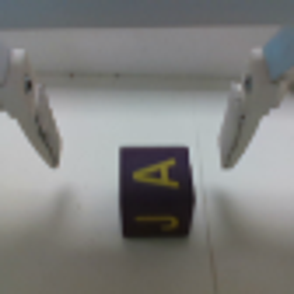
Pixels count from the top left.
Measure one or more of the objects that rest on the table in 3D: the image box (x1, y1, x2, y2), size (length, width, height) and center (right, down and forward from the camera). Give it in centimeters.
- dark purple letter block: [119, 147, 196, 238]; [3.5, 3.5, 3.4]; [0.4, 2.5, 19.1] cm

